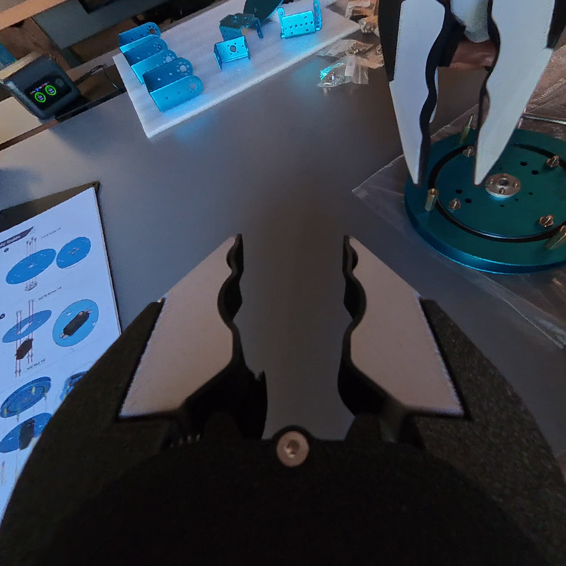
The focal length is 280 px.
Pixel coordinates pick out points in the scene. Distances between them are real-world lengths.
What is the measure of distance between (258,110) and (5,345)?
1.091ft

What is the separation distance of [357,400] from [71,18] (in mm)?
1377

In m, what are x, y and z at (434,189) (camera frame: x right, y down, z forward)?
(0.100, -0.062, 0.178)

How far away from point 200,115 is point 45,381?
316 millimetres

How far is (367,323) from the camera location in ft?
0.27

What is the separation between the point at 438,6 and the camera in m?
0.14

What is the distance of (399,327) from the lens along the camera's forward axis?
0.268ft

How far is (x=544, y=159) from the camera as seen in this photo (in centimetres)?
18.4

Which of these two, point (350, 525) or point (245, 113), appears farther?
point (245, 113)

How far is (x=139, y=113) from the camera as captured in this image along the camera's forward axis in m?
0.37

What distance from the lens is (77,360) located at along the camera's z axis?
0.762 feet

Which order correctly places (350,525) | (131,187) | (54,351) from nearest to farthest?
(350,525)
(54,351)
(131,187)

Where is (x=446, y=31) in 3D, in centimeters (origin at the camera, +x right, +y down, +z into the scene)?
(9.1, -13.9, 14.4)

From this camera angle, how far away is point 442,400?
0.209ft

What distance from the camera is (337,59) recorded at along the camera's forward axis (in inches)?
13.08

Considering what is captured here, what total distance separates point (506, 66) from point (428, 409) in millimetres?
169

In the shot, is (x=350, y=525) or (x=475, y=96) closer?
(x=350, y=525)

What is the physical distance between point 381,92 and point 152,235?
0.917 ft

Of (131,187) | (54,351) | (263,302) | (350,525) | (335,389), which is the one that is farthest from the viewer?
(131,187)

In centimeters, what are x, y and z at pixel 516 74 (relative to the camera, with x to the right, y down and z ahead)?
(11.5, -10.2, 12.7)

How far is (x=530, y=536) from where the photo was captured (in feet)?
0.15

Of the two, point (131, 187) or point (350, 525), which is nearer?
point (350, 525)

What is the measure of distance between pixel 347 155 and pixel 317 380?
0.20 metres
